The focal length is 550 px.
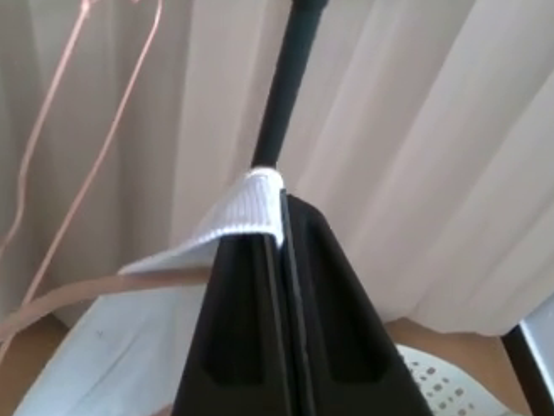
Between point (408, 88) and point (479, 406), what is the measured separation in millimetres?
709

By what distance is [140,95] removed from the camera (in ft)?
2.724

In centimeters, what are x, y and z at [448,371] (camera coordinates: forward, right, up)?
(119.2, 37.2, -35.7)

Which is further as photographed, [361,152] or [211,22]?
[361,152]

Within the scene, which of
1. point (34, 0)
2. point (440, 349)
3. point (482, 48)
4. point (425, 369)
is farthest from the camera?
point (440, 349)

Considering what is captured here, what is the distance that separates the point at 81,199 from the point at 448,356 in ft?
3.740

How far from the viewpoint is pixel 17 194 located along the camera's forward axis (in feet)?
3.101

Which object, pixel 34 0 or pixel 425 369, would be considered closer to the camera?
pixel 34 0

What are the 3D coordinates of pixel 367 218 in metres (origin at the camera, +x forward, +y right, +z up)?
(1.184, 0.192, -0.022)

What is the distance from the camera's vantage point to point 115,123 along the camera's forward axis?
84.0cm

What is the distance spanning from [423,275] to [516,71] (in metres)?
0.606

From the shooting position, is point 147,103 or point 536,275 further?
point 536,275

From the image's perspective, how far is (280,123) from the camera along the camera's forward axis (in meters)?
0.390

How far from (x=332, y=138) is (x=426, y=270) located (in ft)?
1.775

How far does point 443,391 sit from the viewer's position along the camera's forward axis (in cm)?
122.1

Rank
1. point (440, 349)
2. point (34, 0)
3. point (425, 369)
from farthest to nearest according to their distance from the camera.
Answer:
point (440, 349)
point (425, 369)
point (34, 0)

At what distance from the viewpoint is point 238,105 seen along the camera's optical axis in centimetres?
87.1

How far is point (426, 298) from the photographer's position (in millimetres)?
1475

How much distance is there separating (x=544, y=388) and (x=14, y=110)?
1.489 meters

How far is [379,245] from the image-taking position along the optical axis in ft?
4.160

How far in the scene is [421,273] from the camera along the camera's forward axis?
1376 millimetres

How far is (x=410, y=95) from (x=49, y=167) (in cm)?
62.6

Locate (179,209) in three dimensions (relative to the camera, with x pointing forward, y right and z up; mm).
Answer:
(1042, -192, -3)
